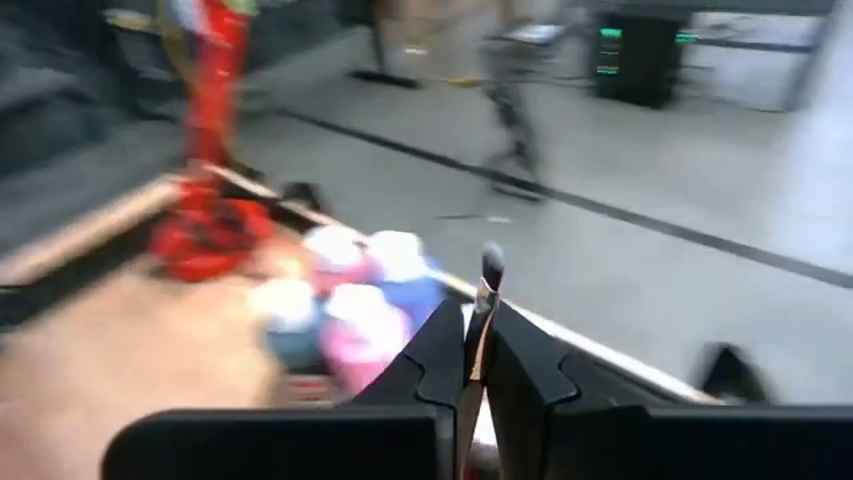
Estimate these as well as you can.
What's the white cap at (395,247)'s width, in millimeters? 33mm
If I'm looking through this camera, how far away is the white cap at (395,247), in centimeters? 28.9cm
